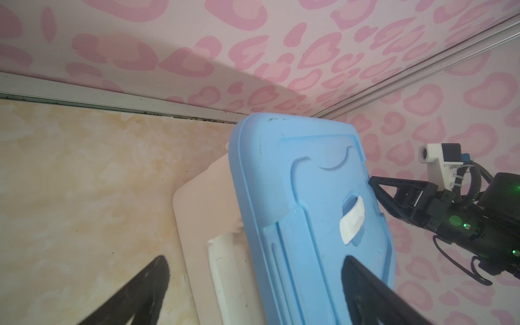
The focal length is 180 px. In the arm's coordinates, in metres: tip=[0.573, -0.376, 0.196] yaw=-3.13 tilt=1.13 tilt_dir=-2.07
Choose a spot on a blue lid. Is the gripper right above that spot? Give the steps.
Blue lid: at (296, 158)
Where the gripper would land: (137, 261)
Offset right in the picture ≈ 0.071 m
Offset up in the picture ≈ 0.086 m
Picture right, in the arm's axes = (cos(yaw), sin(yaw)) = (cos(-3.13), sin(-3.13)) = (-1.000, -0.012)
Picture up, in the arm's axes = (-sin(yaw), cos(yaw)) = (0.012, -1.000)
Move = offset right × picture right + offset up × picture up = 0.071 × (-1.000, -0.012) + 0.086 × (0.012, -1.000) = (-0.070, -0.087) m
New position = tip + move = (0.573, -0.376) + (-0.070, -0.087) = (0.503, -0.463) m
Length of the move = √((-0.070)² + (-0.087)²) = 0.112 m
Lined up (within 0.02 m)? 0.112 ≥ 0.02, so no
